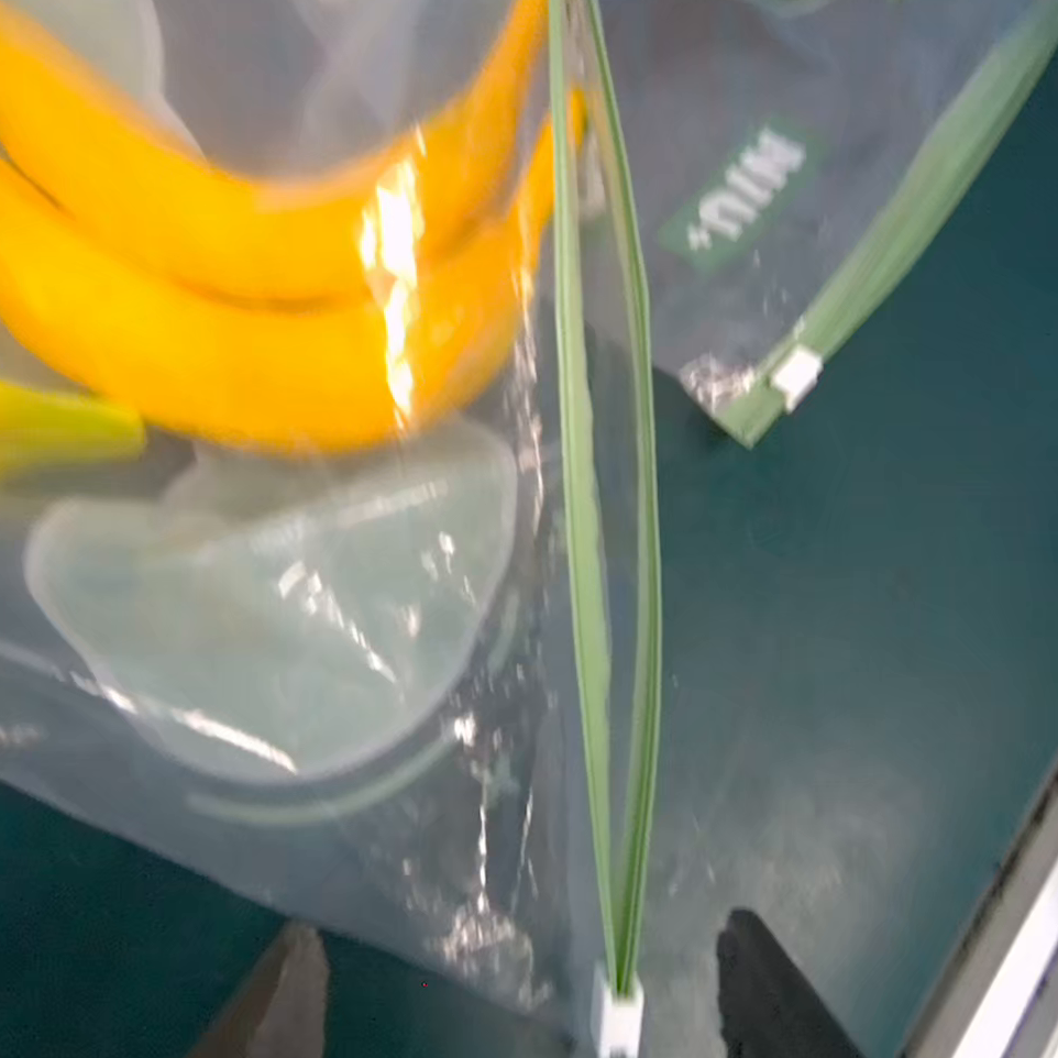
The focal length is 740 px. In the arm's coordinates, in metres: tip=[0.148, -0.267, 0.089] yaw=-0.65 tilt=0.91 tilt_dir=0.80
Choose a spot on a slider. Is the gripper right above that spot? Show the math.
Slider: pixel (617, 1020)
Spot straight below the gripper: (471, 870)
Gap right in the image ~ 0.032 m
Gap up in the image ~ -0.027 m
Image right, in the arm's axes = (cos(yaw), sin(yaw)) = (cos(-0.65), sin(-0.65)) = (0.796, -0.605)
Image up, in the arm's axes = (-sin(yaw), cos(yaw)) = (0.605, 0.796)
Move = gap right * image right + gap up * image up = 0.032 * (0.796, -0.605) + (-0.027) * (0.605, 0.796) = (0.009, -0.041) m
Goal = tip + move = (0.148, -0.267) + (0.009, -0.041) = (0.157, -0.308) m
Length of the move = sqrt(0.009**2 + (-0.041)**2) = 0.042 m
Lined up (within 0.02 m)? 0.042 >= 0.02, so no
